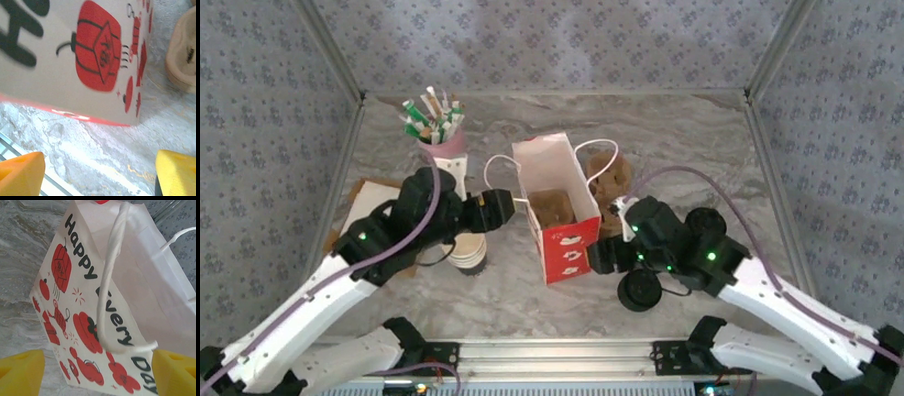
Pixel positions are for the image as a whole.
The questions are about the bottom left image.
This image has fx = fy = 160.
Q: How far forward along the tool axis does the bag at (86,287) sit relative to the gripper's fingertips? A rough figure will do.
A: Something like 3 in.
